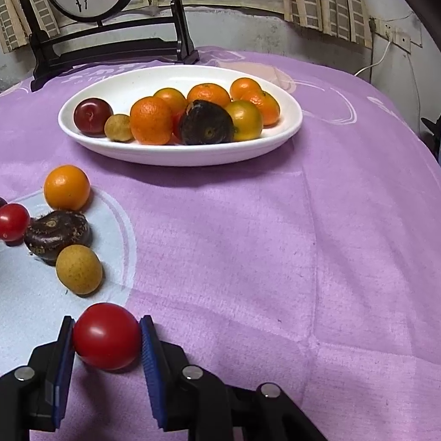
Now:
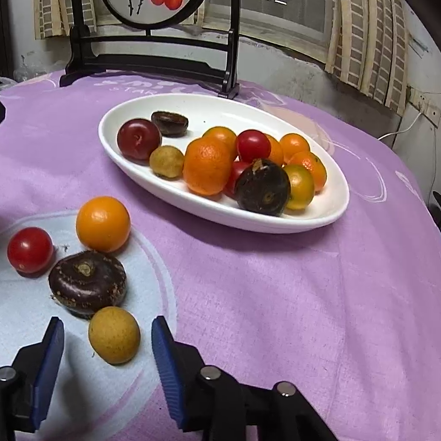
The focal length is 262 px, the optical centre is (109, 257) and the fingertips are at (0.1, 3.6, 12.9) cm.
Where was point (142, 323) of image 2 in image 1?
[106, 259]
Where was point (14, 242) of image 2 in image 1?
out of view
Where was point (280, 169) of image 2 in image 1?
[214, 104]
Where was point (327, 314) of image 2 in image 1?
[292, 223]
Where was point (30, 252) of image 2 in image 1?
[10, 222]
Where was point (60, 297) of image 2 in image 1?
[32, 248]
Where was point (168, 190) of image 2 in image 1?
[117, 147]
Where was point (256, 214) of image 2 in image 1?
[197, 146]
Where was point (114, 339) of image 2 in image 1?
[73, 267]
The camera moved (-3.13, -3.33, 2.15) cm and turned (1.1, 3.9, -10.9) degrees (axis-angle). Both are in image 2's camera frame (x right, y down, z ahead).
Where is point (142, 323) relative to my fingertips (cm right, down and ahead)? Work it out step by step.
Match in image 1: (106, 259)
Lens distortion: small
Corrected for the turn = (106, 259) rotated by (-1.1, -3.9, 10.9) degrees = (87, 262)
Parallax in y = 262 - 323 = -61 px
Pixels from centre = 262 - 257 = 5 px
Depth = (focal length * move down - pixels from centre * move ahead) / parallax = (262 * (-3.33) - 5 * 2.15) / (-61) = (-872.46 - 10.75) / (-61) = -883.21 / (-61) = 14.5 cm
Right of the camera ≈ 1.9 cm
Down from the camera ≈ 3.8 cm
From the fingertips = (right, down, depth) - fingertips = (1.9, 3.8, 14.5) - (0.1, 3.6, 12.9) = (1.8, 0.2, 1.6) cm
Between the fingers? maybe
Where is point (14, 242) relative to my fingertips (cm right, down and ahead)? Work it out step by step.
Match in image 1: out of view, so can't triangulate
Depth ≈ 15.5 cm
Right of the camera ≈ -5.9 cm
Down from the camera ≈ -0.9 cm
From the fingertips = (right, down, depth) - fingertips = (-5.9, -0.9, 15.5) - (0.1, 3.6, 12.9) = (-6.0, -4.5, 2.6) cm
Between the fingers? no
